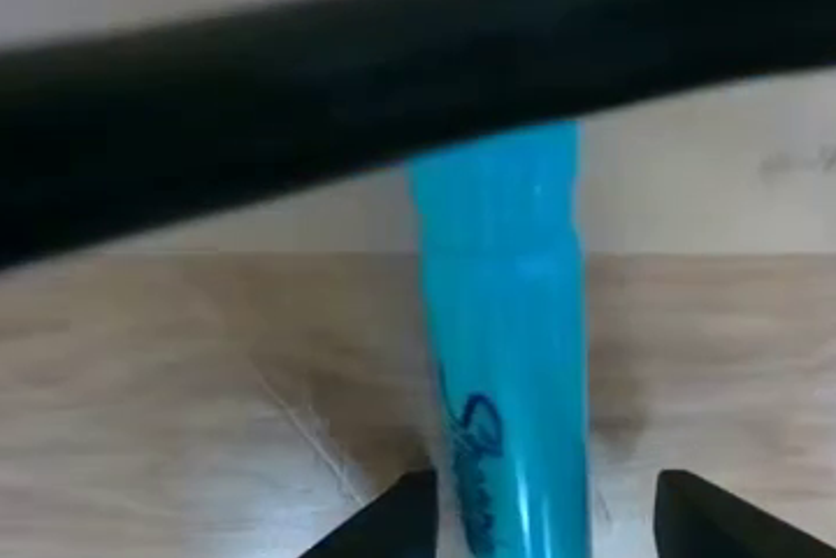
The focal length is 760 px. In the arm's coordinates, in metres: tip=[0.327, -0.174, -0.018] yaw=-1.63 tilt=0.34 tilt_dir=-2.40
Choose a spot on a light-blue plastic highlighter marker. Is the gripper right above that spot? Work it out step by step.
Light-blue plastic highlighter marker: at (514, 533)
Spot straight below the gripper: (552, 510)
Error right in the picture ≈ -0.008 m
Error up in the picture ≈ 0.008 m (measured in the arm's xy plane; from this camera angle, the point appears below the landing spot)
Picture right, in the arm's axes = (cos(yaw), sin(yaw)) = (cos(-1.63), sin(-1.63)) = (-0.059, -0.998)
Picture up, in the arm's axes = (-sin(yaw), cos(yaw)) = (0.998, -0.059)
Move = error right × picture right + error up × picture up = -0.008 × (-0.059, -0.998) + 0.008 × (0.998, -0.059) = (0.008, 0.008) m
Target = tip + move = (0.327, -0.174) + (0.008, 0.008) = (0.335, -0.166) m
Distance to move = √(0.008² + 0.008²) = 0.011 m
Lined up (within 0.02 m)? 0.011 < 0.02, so yes
